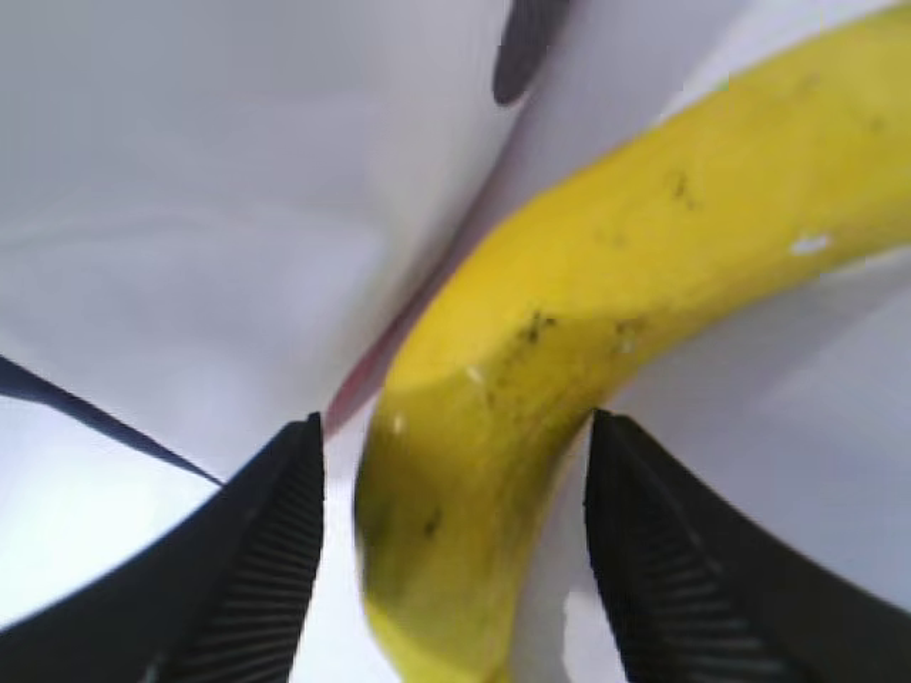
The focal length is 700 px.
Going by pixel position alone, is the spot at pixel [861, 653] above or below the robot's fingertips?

Below.

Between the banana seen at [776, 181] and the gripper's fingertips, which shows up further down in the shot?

The gripper's fingertips.

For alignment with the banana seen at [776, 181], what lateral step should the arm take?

4.4 centimetres right.

